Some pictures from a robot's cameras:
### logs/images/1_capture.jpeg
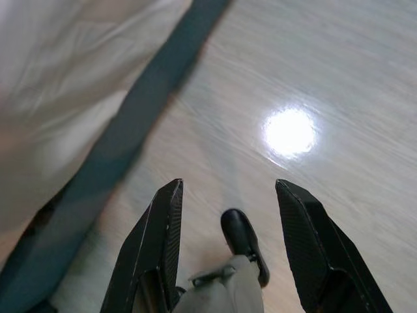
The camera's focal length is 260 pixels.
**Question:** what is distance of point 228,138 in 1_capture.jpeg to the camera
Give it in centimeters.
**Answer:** The picture puts point 228,138 in 1_capture.jpeg at a depth of 66.5 centimetres.

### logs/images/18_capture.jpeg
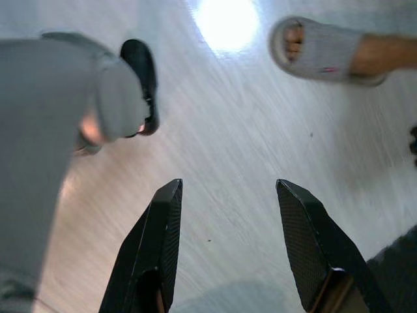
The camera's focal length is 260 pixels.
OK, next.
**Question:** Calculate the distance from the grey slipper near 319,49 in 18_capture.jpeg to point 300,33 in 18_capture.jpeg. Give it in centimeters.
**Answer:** From the grey slipper near 319,49 in 18_capture.jpeg to point 300,33 in 18_capture.jpeg it is 4.9 centimetres.

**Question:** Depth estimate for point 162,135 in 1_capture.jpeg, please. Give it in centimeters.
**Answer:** From where the picture was taken, point 162,135 in 1_capture.jpeg is about 69.6 centimetres away.

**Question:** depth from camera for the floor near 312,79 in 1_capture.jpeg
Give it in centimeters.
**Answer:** The distance from the camera to the floor near 312,79 in 1_capture.jpeg is 64.1 centimetres.

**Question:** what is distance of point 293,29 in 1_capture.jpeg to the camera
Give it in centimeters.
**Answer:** The depth of point 293,29 in 1_capture.jpeg is 66.3 centimetres.

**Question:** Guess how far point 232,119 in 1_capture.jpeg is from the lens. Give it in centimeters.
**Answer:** The depth of point 232,119 in 1_capture.jpeg is 66.6 centimetres.

